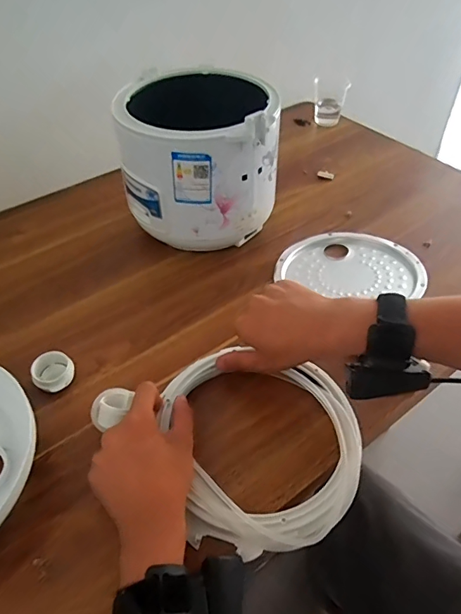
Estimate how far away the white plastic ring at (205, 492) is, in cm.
42.9
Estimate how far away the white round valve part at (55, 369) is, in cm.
48.9
